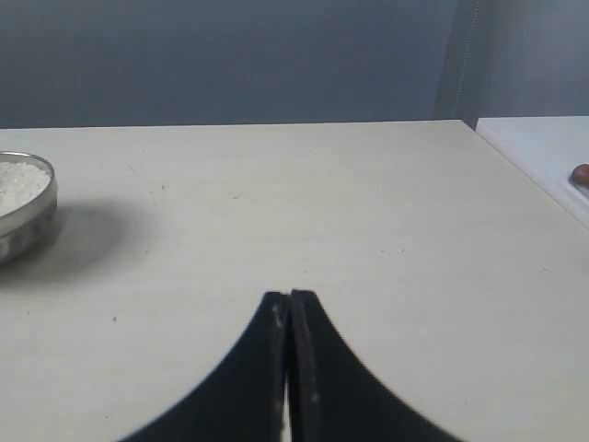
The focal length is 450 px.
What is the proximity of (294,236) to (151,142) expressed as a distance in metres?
0.284

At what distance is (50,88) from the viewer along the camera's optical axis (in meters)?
0.834

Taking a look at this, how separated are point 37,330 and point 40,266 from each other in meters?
0.077

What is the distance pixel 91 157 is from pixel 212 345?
35.1 centimetres

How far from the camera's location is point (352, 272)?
1.339 ft

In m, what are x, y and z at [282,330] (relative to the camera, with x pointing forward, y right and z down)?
(0.094, -0.002, 0.027)

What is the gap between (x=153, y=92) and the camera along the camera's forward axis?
872 millimetres

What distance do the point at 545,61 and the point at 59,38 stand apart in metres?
0.914

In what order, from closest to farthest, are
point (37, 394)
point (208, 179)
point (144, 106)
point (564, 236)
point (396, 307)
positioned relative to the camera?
1. point (37, 394)
2. point (396, 307)
3. point (564, 236)
4. point (208, 179)
5. point (144, 106)

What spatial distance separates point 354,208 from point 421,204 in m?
0.077

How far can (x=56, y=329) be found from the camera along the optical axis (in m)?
0.344

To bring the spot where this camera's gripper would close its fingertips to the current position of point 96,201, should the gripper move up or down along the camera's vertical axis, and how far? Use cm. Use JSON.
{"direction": "up", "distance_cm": 3.2}

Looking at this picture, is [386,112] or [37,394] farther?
[386,112]

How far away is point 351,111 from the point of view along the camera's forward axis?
987 millimetres

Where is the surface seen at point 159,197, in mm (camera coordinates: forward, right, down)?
(504, -148, -5)

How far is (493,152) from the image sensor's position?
627 mm

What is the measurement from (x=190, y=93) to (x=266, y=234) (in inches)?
20.85

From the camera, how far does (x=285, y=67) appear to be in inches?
35.54

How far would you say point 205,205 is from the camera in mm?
493

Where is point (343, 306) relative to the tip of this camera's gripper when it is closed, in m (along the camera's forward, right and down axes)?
(0.252, 0.042, 0.054)

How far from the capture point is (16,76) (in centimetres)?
81.5

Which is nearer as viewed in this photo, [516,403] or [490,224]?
[516,403]

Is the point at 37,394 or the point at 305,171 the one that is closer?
the point at 37,394

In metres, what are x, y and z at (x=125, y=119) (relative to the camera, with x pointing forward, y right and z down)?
(0.889, -0.326, -0.161)

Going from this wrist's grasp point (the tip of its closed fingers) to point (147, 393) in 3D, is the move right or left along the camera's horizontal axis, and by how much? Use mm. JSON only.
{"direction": "left", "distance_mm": 95}

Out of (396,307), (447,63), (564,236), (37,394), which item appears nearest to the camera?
(37,394)

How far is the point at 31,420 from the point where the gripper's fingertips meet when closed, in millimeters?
250
